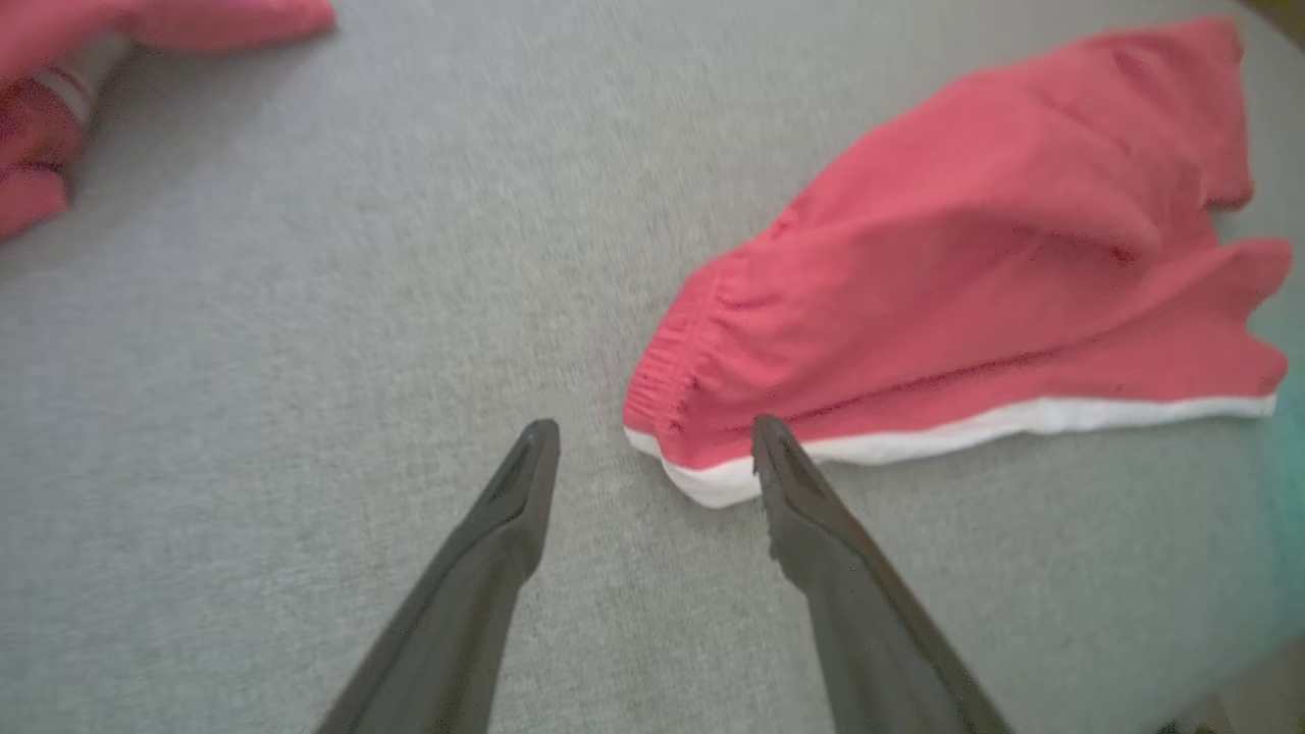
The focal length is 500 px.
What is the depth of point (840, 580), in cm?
7.0
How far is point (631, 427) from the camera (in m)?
0.145
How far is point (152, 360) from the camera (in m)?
0.145
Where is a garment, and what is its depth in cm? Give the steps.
Pixel: (968, 285)
Edges: (918, 106), (975, 443)
Span in the image = sqrt((975 - 918)^2 + (443 - 106)^2) = 342 px
Real span ≈ 11.3 cm
Distance = focal length * real span / span in the image = 500 * 11.3 / 342 = 16.5 cm
